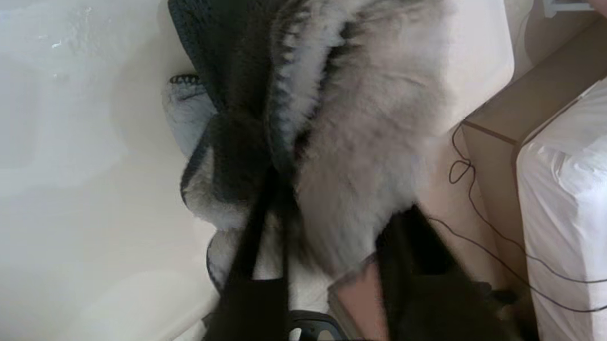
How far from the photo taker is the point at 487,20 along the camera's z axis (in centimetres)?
23.6

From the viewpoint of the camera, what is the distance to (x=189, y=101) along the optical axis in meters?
0.18

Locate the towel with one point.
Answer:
[335, 116]

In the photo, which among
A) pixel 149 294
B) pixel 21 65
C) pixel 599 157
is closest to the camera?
pixel 21 65

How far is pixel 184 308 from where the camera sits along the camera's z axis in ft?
0.81

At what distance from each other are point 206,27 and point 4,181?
125 mm

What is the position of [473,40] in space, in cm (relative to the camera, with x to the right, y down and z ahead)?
(11.0, -8.4, 23.8)

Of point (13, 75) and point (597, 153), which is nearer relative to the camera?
point (13, 75)

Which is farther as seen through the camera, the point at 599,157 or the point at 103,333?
the point at 599,157

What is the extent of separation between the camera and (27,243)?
0.629 feet

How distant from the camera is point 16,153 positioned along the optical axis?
17.3 cm

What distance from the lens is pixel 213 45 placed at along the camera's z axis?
0.516ft

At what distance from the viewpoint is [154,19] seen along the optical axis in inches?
6.75

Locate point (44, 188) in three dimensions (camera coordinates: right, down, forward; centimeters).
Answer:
(-13.2, 0.9, 18.4)

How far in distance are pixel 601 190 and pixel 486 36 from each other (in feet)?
2.98

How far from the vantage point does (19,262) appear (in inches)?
7.64

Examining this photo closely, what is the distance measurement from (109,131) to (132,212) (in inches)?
1.92

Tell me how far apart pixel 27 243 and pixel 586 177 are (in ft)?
3.63
